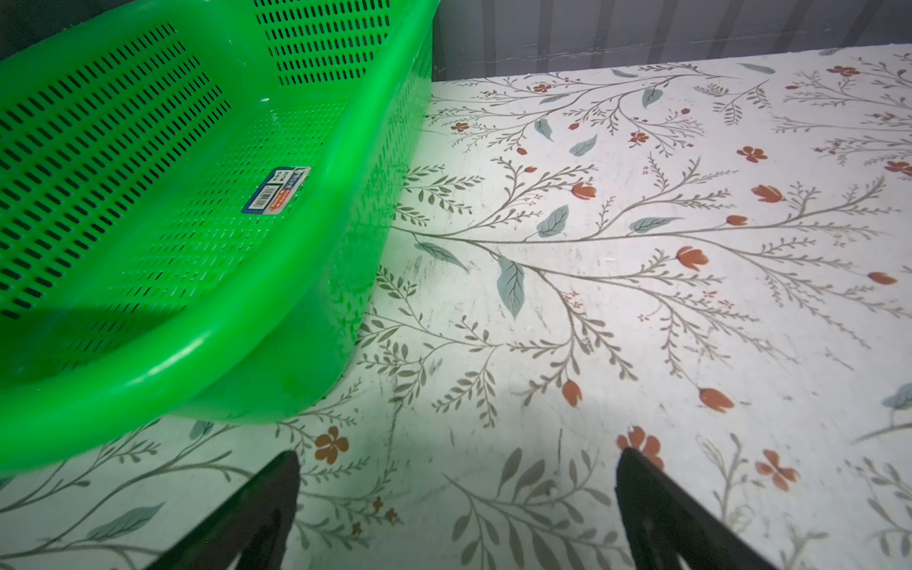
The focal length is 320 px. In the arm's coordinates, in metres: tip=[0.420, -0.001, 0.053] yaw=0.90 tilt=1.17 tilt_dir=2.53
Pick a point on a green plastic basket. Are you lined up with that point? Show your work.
Green plastic basket: at (197, 355)
Where the gripper would land if lowered vertically: (466, 495)
Error right in the picture ~ -0.051 m
Error up in the picture ~ 0.013 m
Picture right, in the arm's axes = (cos(yaw), sin(yaw)) = (cos(0.90), sin(0.90)) = (0.622, 0.783)
Picture up, in the arm's axes = (-sin(yaw), cos(yaw)) = (-0.783, 0.622)
Move = error right * picture right + error up * picture up = -0.051 * (0.622, 0.783) + 0.013 * (-0.783, 0.622) = (-0.042, -0.032) m
New position = tip + move = (0.420, -0.001) + (-0.042, -0.032) = (0.378, -0.033) m
Distance to move = sqrt((-0.042)**2 + (-0.032)**2) = 0.053 m
Lined up (within 0.02 m)? 0.053 >= 0.02, so no
